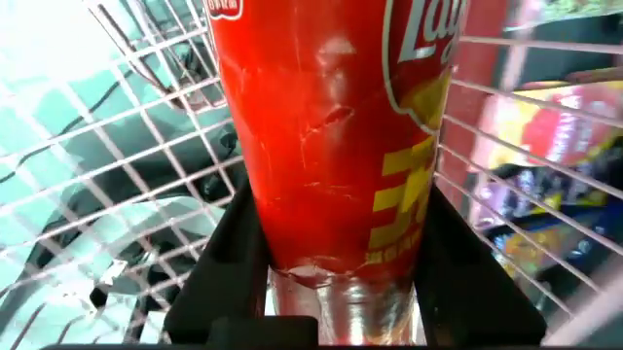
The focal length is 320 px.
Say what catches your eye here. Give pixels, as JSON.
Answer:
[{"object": "canister", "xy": [326, 146]}]

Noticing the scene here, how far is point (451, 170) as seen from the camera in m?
0.401

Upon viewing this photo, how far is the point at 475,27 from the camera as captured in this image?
279 mm
